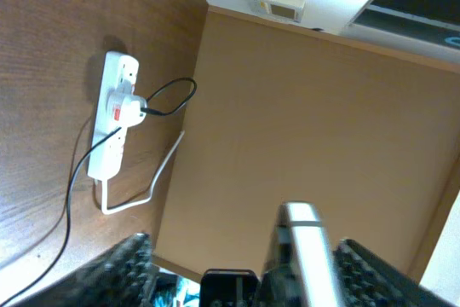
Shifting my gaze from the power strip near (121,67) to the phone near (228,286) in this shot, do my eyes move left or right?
right
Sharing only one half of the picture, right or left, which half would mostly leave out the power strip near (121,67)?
right
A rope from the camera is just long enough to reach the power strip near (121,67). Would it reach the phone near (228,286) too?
yes
